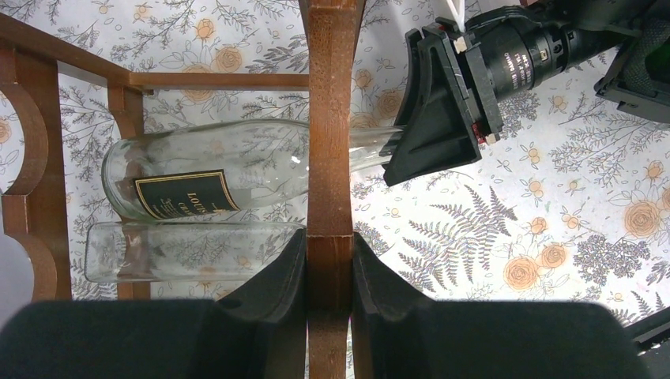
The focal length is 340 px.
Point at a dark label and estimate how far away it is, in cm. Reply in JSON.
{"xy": [191, 193], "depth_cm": 26.6}
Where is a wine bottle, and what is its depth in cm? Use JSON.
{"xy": [217, 167], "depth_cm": 26.7}
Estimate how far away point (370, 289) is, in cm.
8.2
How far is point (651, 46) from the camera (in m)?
0.22
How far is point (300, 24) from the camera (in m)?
0.35
